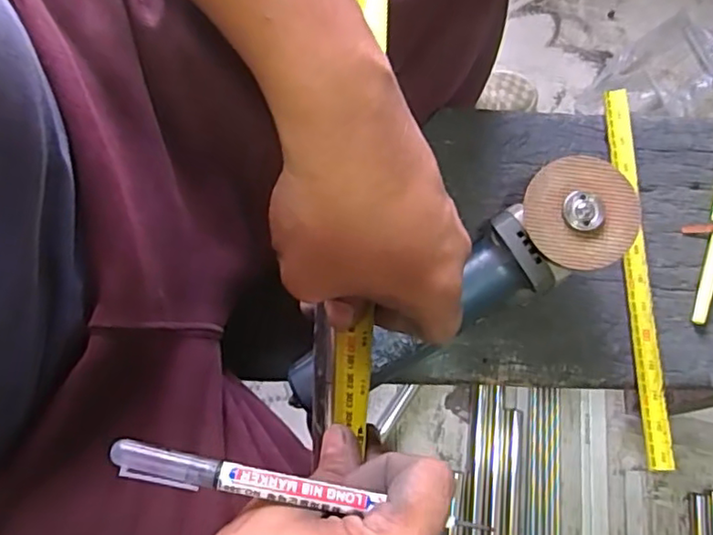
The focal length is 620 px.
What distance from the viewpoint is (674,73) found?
3.150 feet

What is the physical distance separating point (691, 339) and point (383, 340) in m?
0.271

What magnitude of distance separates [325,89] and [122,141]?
0.182 meters

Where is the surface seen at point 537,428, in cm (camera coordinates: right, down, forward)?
(26.2, 23.3, 88.3)

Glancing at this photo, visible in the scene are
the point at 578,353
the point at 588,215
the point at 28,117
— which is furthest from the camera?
the point at 578,353

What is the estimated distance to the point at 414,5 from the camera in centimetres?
40.1

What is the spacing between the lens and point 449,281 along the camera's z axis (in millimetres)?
282

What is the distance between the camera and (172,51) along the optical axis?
379 mm

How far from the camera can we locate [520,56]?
996mm

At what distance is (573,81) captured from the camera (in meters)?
0.978

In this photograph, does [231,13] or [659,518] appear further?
[659,518]

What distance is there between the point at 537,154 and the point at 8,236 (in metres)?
0.428

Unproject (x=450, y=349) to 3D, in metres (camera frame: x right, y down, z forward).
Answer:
(0.080, 0.069, 0.521)

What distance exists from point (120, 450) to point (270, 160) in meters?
0.216

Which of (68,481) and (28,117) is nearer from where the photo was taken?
(28,117)

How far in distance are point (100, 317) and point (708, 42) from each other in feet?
3.306

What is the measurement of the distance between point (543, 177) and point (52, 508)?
37.7 cm

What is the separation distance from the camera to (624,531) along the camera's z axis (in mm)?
859

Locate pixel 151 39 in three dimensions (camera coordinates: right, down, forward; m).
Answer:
(-0.121, -0.135, 0.372)

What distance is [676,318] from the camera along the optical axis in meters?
0.522

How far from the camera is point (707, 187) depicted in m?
0.539

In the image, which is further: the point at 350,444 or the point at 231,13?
the point at 350,444

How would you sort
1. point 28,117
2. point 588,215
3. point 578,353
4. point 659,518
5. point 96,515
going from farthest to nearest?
1. point 659,518
2. point 578,353
3. point 588,215
4. point 96,515
5. point 28,117
